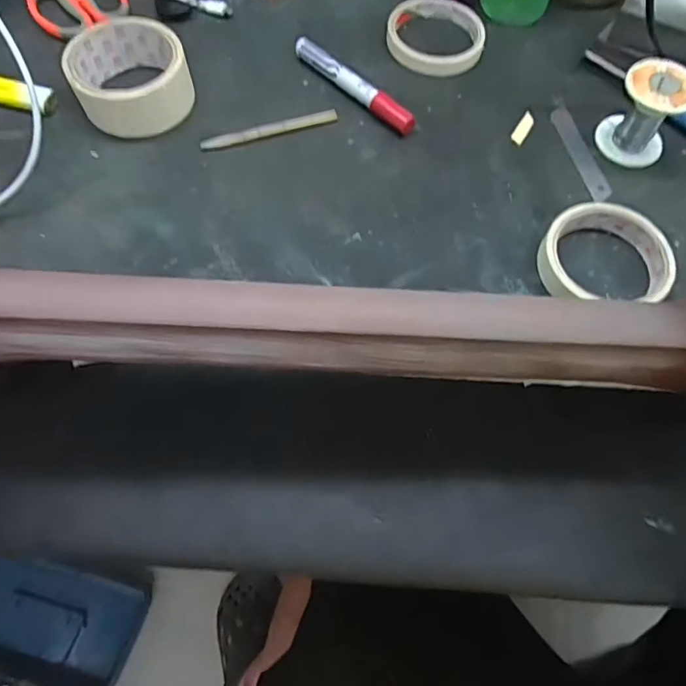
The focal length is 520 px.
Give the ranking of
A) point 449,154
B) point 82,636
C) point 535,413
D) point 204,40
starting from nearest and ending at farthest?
point 535,413 < point 449,154 < point 204,40 < point 82,636

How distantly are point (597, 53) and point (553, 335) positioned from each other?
0.344 metres

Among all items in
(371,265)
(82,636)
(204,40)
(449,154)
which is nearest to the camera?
(371,265)

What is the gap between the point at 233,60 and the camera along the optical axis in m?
0.473

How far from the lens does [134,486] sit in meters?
0.312

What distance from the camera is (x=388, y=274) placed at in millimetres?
379

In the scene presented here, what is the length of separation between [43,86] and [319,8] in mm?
252

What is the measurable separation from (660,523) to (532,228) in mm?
221

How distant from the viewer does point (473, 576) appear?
29.9 centimetres

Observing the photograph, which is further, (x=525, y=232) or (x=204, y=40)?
(x=204, y=40)

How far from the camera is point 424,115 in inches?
17.78

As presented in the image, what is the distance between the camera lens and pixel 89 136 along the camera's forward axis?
1.425 ft

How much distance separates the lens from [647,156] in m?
0.428

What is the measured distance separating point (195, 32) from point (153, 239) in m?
0.231

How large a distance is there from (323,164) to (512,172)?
15.3cm

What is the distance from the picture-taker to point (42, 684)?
0.868 m

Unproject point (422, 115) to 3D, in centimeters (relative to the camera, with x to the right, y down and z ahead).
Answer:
(6.9, -19.5, 45.1)

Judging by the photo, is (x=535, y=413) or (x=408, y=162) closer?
(x=535, y=413)

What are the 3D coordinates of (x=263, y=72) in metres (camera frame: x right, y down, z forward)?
(-0.070, -0.239, 0.470)

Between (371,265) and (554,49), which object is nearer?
(371,265)

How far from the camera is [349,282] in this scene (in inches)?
14.96

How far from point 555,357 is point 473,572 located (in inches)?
5.37

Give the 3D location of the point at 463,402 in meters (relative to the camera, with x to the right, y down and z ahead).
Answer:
(0.078, 0.039, 0.328)
